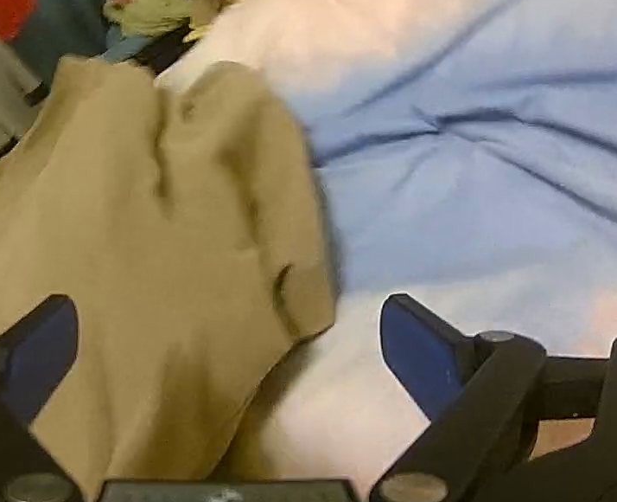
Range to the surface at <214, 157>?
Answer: roughly 24.6 cm
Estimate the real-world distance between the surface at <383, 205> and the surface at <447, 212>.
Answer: roughly 2.7 cm
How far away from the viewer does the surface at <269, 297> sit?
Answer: roughly 19.9 cm
